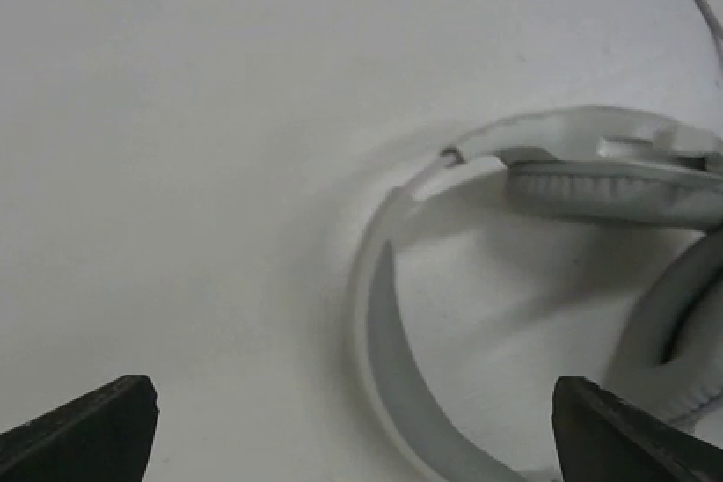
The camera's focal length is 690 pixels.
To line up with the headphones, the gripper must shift right.
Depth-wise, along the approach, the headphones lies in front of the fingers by 9 centimeters.
